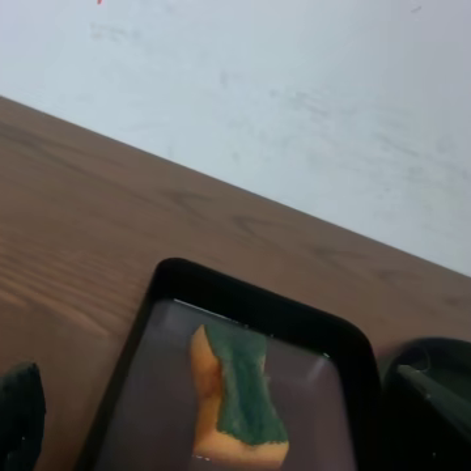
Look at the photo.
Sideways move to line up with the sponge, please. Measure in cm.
Maybe 1.5 cm right.
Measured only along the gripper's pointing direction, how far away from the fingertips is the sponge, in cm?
10.4 cm more.
